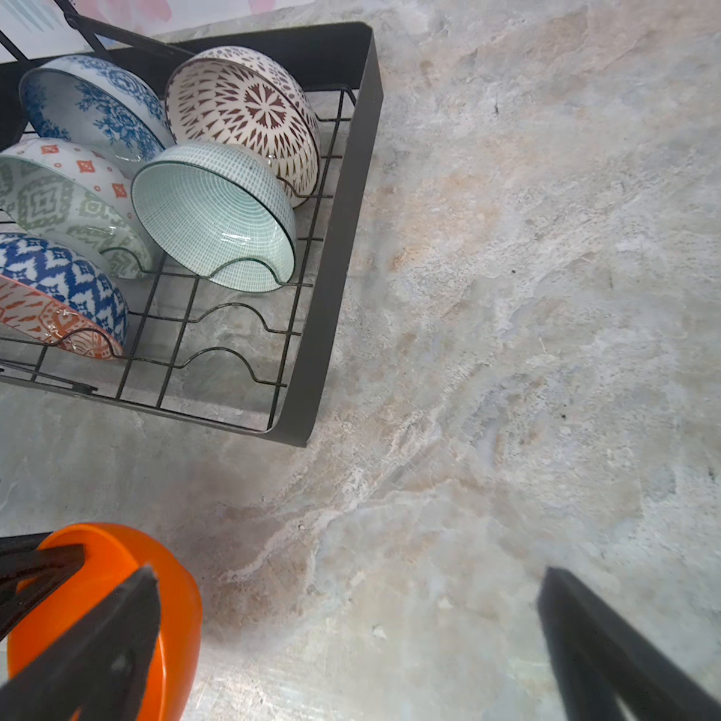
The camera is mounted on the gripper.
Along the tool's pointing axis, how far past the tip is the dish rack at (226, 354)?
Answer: About 23.0 centimetres.
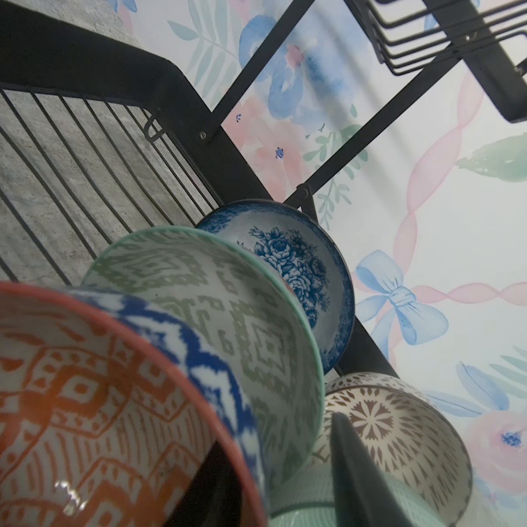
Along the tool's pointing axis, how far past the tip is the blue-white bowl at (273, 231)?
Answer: About 13.7 centimetres.
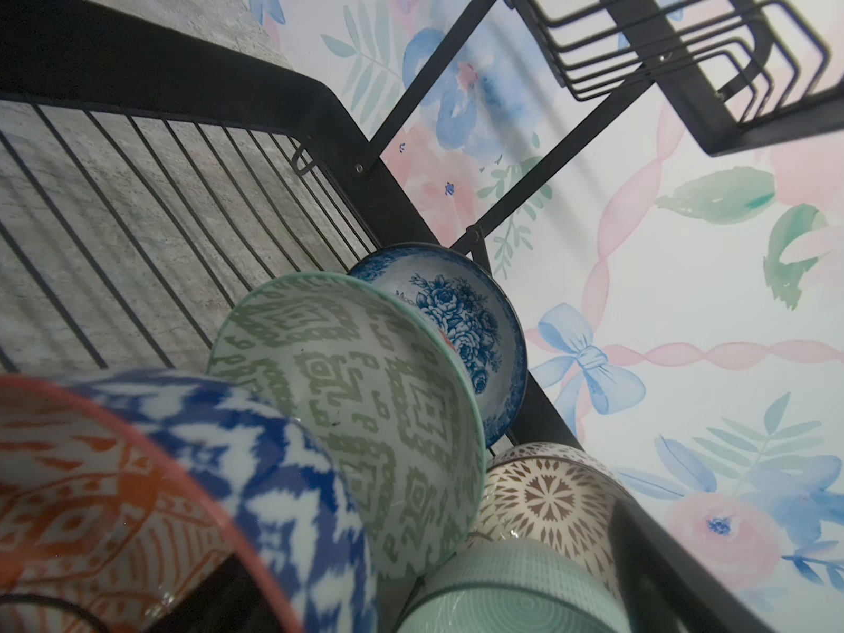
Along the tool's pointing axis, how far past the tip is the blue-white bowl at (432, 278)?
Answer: About 14.5 centimetres.
